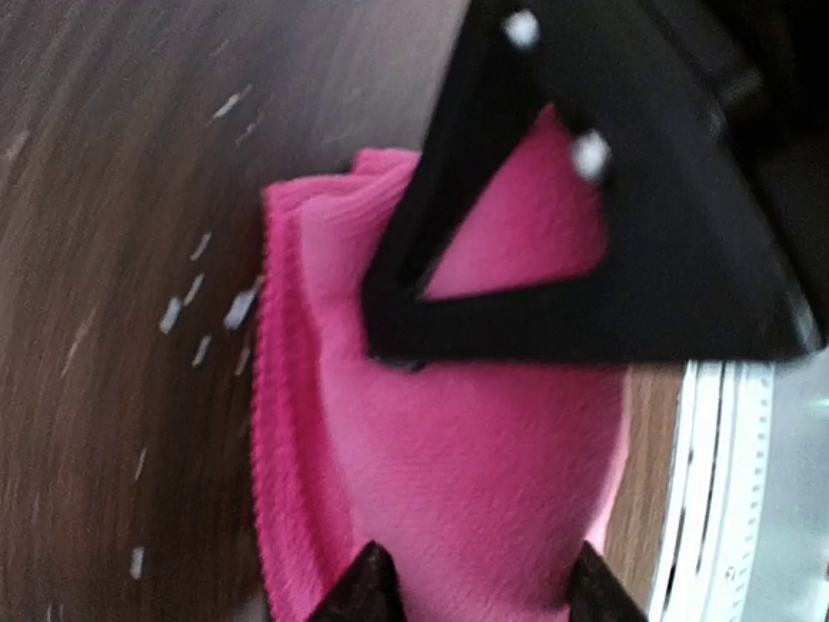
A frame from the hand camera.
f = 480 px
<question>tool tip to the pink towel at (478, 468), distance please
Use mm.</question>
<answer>31</answer>
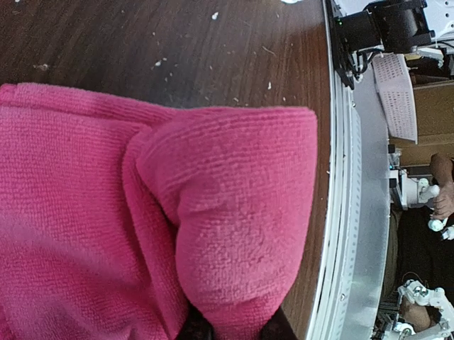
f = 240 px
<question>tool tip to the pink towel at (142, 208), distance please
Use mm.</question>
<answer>56</answer>
